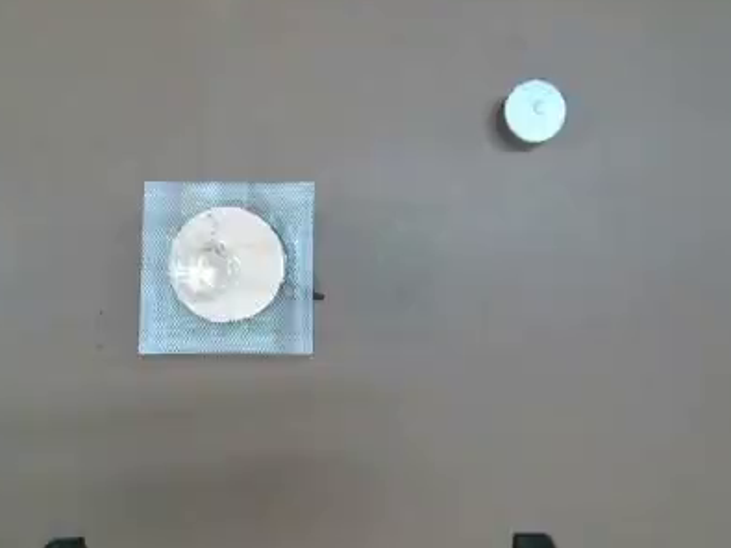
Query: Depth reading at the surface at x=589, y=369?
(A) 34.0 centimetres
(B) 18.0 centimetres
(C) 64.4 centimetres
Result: (C) 64.4 centimetres
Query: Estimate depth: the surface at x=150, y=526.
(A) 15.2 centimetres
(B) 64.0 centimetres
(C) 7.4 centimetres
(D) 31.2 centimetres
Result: (B) 64.0 centimetres
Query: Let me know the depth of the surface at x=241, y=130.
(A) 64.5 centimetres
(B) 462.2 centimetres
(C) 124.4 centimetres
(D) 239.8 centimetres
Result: (A) 64.5 centimetres
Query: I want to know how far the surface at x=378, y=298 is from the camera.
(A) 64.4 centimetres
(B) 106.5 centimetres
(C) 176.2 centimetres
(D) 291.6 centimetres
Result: (A) 64.4 centimetres
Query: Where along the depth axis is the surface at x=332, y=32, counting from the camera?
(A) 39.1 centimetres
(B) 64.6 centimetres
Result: (B) 64.6 centimetres
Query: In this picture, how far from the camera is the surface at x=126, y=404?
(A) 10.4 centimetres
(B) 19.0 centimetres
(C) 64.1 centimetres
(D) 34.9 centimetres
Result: (C) 64.1 centimetres
